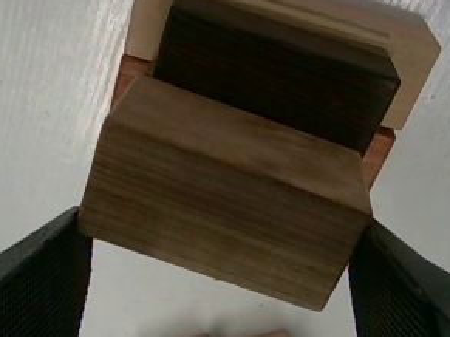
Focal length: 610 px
Query: Suppose the robot is aiming for the tan brick at (416, 57) but is positioned above the brown wood block at (223, 214) by mistake. To fix this, should it move left or right?
Result: right
Query: If your gaze crosses the photo side to side and lands on the tan brick at (416, 57) later than the brown wood block at (223, 214), which edge is it heading toward, right or left?
Result: right
